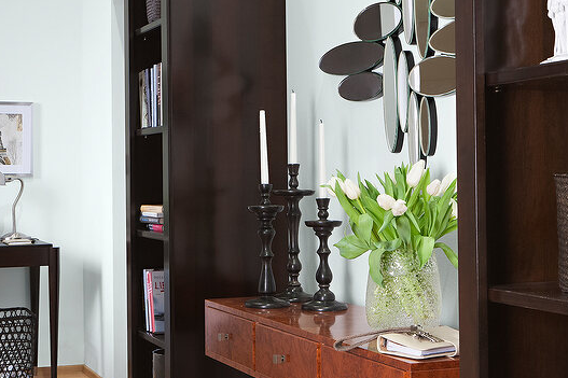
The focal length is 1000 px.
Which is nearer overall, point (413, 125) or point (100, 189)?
point (413, 125)

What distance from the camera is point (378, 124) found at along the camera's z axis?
2.94m

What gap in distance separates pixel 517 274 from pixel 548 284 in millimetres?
51

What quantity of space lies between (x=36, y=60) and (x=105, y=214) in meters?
1.11

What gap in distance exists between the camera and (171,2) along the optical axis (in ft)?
10.7

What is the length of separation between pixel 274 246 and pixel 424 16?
1.04 m

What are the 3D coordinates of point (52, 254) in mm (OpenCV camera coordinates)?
(-1284, 365, 5460)

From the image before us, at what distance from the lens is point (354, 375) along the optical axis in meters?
2.27

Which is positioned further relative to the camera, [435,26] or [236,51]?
[236,51]

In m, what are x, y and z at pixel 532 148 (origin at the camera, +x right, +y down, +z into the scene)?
(0.42, -0.07, 1.72)

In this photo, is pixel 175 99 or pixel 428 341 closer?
pixel 428 341

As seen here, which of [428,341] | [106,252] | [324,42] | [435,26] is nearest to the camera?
[428,341]

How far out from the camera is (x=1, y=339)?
5359mm

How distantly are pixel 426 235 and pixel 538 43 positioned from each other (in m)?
0.71

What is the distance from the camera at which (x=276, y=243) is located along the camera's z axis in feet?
11.1

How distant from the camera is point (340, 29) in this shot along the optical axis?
3.12m

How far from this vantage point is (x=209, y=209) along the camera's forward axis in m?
3.33

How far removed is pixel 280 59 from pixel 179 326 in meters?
0.97

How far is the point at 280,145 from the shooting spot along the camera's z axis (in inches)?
135

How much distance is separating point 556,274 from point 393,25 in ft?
3.99

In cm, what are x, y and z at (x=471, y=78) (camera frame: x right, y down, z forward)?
(31, -19, 169)

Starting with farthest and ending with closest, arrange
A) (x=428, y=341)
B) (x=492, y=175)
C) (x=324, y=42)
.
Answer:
(x=324, y=42) > (x=428, y=341) > (x=492, y=175)

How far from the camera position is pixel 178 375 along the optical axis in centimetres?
331
